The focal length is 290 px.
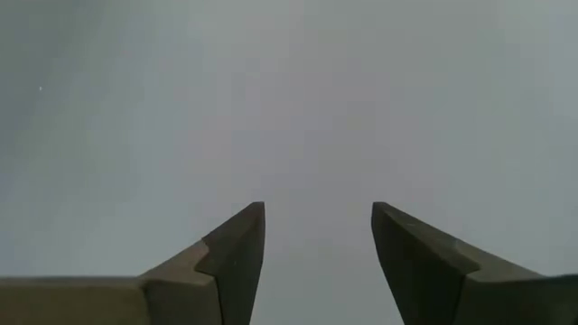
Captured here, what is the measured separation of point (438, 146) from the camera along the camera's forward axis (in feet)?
0.704

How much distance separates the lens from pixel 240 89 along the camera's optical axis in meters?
0.225

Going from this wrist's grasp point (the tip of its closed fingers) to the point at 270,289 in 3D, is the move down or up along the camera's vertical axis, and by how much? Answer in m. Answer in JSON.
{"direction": "down", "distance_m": 0.055}

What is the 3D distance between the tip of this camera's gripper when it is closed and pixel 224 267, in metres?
0.052

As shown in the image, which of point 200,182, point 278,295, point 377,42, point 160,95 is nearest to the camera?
point 278,295

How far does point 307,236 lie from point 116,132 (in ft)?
0.500

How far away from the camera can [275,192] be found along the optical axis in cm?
19.6

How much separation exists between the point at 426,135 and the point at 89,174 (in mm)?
239

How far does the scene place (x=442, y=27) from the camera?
0.856ft

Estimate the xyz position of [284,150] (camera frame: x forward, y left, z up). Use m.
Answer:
(0.208, 0.005, 0.011)

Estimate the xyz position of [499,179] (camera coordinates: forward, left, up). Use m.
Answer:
(0.207, -0.149, -0.010)

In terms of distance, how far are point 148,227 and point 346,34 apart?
0.216 m

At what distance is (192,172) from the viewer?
7.82 inches

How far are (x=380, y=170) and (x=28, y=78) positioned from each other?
0.893 ft

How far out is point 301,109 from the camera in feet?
0.724

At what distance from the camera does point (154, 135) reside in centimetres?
20.8

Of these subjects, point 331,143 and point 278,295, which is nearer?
point 278,295

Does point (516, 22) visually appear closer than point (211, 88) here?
No

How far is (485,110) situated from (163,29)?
0.889ft

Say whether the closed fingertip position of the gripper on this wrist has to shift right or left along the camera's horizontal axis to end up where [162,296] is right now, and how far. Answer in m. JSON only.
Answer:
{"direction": "left", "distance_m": 0.028}

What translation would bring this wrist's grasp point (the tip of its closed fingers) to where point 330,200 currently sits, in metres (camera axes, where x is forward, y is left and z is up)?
(0.086, -0.016, -0.005)

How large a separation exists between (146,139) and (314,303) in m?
0.157

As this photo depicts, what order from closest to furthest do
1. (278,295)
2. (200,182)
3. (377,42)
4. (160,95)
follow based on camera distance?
(278,295)
(200,182)
(160,95)
(377,42)

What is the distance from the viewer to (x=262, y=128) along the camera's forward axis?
213 millimetres

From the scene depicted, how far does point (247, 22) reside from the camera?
25.2 centimetres

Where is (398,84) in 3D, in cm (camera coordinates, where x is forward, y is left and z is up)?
(23.4, -8.6, 6.5)
